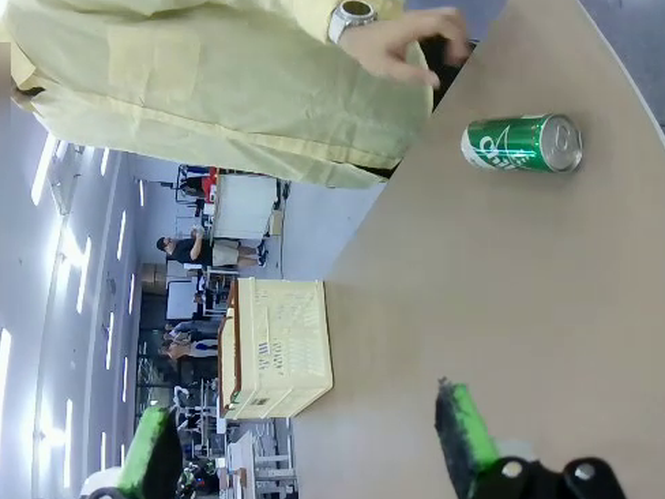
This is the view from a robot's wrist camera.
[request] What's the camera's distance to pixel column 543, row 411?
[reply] 42.3 centimeters.
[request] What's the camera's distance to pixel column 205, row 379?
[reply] 505.0 centimeters.
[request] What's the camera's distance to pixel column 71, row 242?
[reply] 434.8 centimeters.
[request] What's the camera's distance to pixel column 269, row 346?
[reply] 99.9 centimeters.
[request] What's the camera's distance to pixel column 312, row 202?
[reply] 429.0 centimeters.
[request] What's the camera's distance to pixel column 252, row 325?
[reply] 100.8 centimeters.
